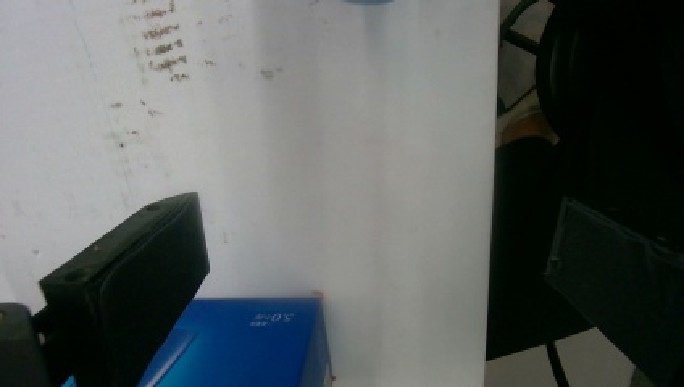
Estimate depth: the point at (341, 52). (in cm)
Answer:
24.5 cm
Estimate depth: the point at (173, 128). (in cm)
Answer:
27.3 cm
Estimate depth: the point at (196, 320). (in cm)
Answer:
29.1 cm
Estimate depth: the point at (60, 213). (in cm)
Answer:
30.7 cm
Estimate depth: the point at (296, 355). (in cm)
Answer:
24.7 cm
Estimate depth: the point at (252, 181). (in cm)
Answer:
28.1 cm
